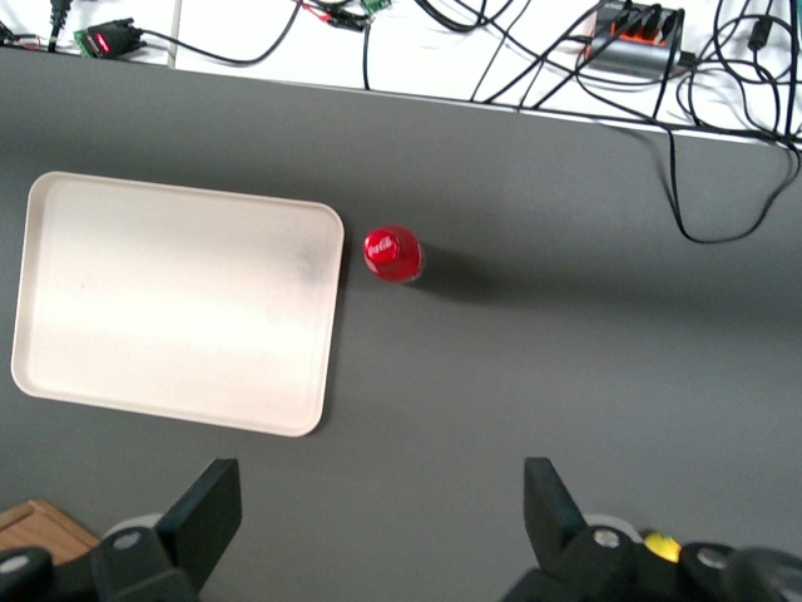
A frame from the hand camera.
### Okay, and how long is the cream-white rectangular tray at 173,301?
Roughly 38 cm

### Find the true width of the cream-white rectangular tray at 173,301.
Roughly 27 cm

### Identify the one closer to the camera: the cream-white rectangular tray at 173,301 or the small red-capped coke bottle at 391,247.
The small red-capped coke bottle

